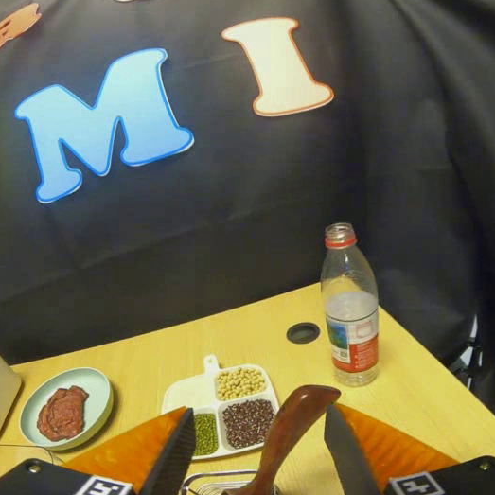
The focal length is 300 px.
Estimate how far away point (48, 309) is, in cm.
57.4
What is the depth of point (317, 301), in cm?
55.3
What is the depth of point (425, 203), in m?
0.552
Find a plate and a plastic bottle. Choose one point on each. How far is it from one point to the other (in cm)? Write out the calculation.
Plate: pixel (85, 377), depth ≈ 45.4 cm
Plastic bottle: pixel (350, 287), depth ≈ 28.3 cm
Difference across the image ≈ 43.8 cm
Depth difference = 45.4 - 28.3 = 17.1 cm
Distance = √(difference across the image² + depth difference²) = √(43.8² + 17.1²) = 47.0 cm
